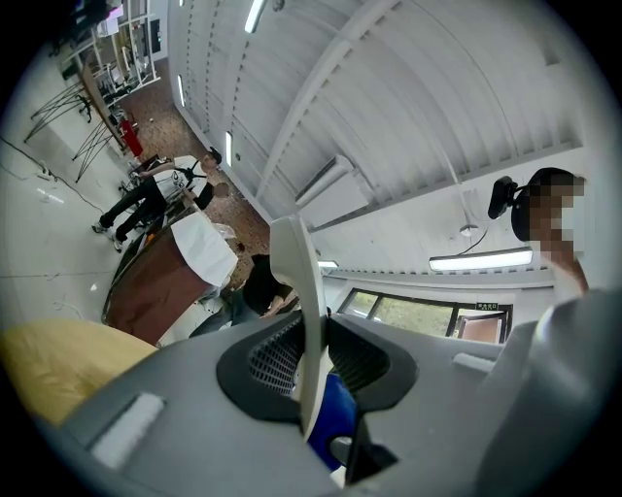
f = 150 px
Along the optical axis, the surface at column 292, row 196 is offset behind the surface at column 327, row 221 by 0.81 m.
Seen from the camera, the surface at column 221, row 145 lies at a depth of 3.69 m.
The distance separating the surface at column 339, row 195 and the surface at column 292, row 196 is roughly 1.73 m.
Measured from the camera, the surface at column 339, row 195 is 2.03 m away.
